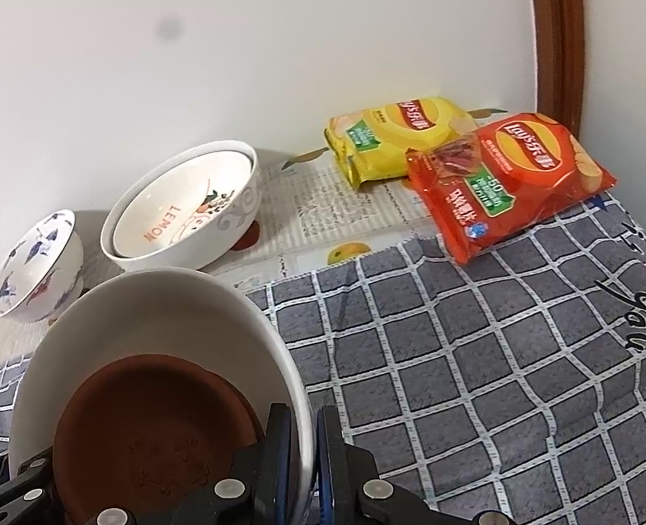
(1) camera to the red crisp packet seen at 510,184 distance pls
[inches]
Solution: 11.3 in
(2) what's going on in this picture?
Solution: a black gripper is at a white bowl with a brown bowl inside it, on a table with more bowls and some lay's chip packets.
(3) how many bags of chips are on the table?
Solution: there are two bags of chips.
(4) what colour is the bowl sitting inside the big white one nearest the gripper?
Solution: it's a reddish brown.
